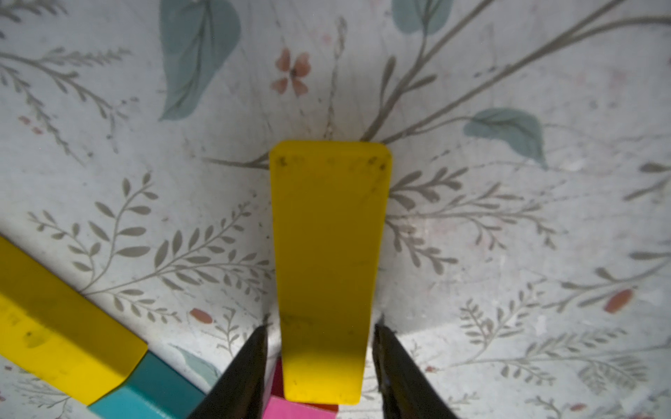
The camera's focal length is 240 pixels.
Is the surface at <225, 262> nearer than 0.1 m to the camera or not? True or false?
true
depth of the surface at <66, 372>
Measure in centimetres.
9.0 cm
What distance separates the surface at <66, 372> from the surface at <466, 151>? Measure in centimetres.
16.0 cm
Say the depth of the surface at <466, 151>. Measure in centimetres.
6.7 cm
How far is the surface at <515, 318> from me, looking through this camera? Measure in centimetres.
8.9 cm
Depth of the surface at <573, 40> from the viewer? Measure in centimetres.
5.6 cm
